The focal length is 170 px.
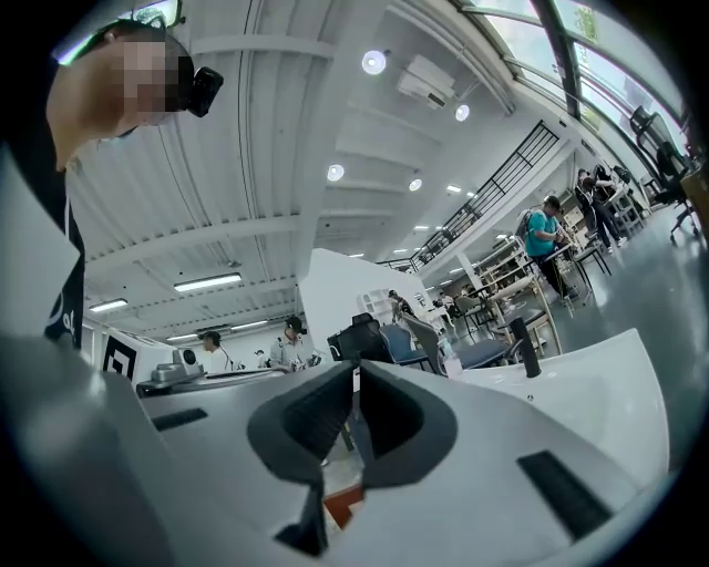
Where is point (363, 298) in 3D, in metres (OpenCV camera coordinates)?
(0.252, 0.460, 4.105)

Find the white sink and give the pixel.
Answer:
(598, 399)

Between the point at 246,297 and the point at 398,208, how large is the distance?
6764 mm

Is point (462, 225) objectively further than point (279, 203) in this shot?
Yes

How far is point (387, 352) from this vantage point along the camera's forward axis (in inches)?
83.01

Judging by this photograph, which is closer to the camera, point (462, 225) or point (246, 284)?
point (246, 284)

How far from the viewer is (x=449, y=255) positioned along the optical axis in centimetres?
555.9

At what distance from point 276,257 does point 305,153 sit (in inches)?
75.58

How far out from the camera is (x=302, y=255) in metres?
2.705

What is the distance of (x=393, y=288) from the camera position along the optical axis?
187.21 inches

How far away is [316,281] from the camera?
12.111 feet

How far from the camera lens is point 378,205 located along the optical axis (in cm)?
656.4

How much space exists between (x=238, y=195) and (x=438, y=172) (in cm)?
643.4

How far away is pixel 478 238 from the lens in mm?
4631

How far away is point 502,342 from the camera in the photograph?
712mm

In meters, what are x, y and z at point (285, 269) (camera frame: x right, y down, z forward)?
(-1.415, -0.212, 3.315)

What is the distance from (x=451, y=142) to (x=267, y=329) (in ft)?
27.572

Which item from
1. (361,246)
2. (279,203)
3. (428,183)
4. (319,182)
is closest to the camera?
(319,182)
